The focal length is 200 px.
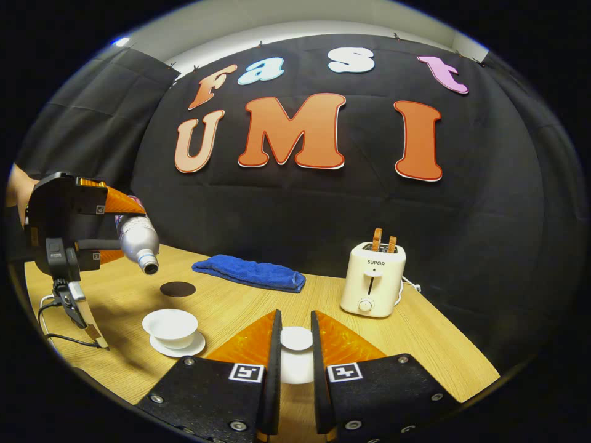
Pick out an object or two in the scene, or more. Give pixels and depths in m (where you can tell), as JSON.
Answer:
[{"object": "cable", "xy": [66, 338]}, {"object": "dark round coaster", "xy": [178, 288], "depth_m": 0.413}, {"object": "wooden table", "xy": [427, 345], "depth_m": 0.219}, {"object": "blue cloth", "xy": [249, 272], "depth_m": 0.557}, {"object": "white teacup lid", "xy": [295, 341]}, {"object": "cream toaster", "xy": [373, 280], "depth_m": 0.345}]

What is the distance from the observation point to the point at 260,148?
0.612 m

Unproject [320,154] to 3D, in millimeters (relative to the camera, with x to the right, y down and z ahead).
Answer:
(73, -223, 545)

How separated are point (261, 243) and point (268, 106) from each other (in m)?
0.559

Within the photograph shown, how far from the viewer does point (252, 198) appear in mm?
639

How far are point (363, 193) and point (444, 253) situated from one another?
0.330 m

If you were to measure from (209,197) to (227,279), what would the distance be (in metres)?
0.360

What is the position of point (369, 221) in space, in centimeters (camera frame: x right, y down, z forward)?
(21.0, -0.2, 53.3)

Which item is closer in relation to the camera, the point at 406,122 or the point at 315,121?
the point at 406,122

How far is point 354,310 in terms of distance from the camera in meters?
0.367

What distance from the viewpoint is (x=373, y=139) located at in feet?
1.584

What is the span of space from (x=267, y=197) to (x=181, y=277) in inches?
15.39

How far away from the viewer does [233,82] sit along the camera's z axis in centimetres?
64.6

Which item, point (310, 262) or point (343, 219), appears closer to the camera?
point (343, 219)

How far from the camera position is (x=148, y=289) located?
36.3 centimetres

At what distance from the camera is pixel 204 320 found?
0.305 meters

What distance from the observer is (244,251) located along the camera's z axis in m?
0.674

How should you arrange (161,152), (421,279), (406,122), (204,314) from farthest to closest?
(161,152)
(421,279)
(406,122)
(204,314)
